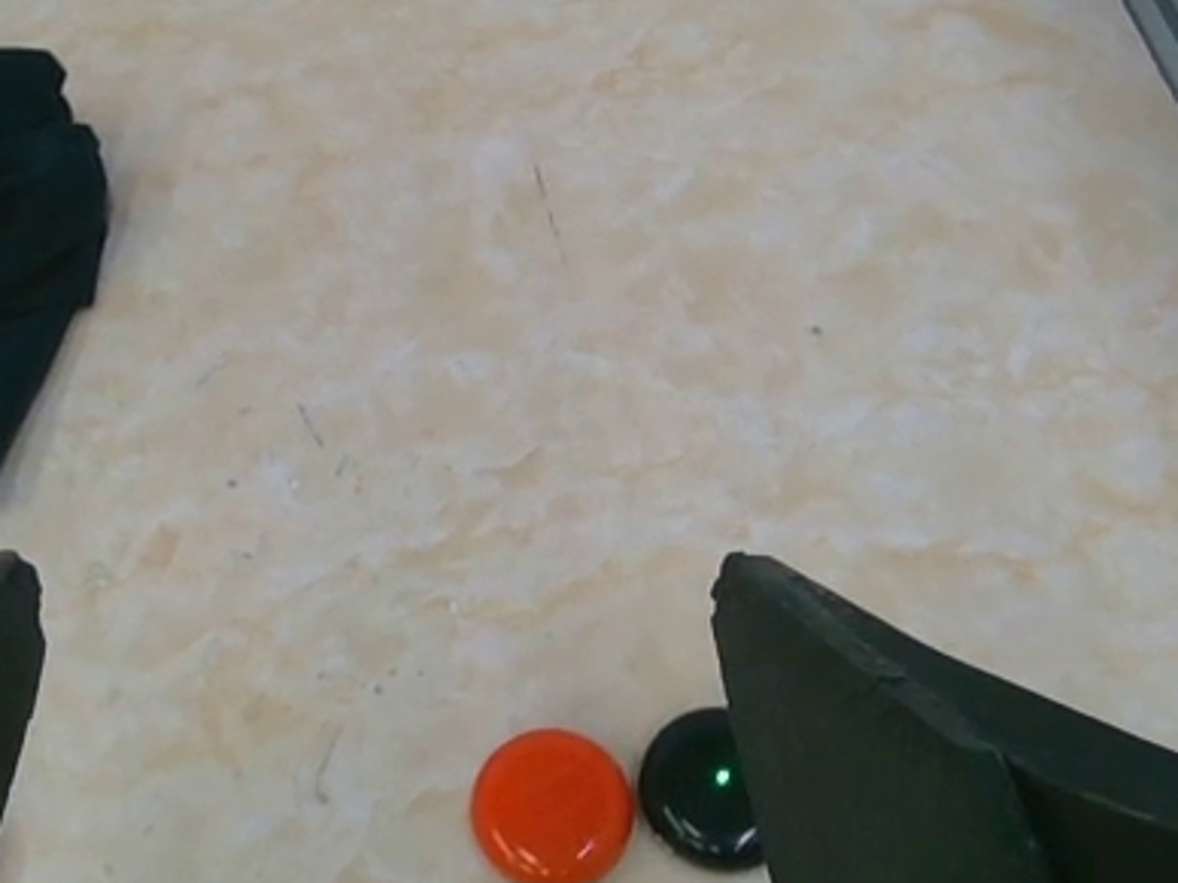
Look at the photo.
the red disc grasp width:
4.7 centimeters
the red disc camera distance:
35.7 centimeters
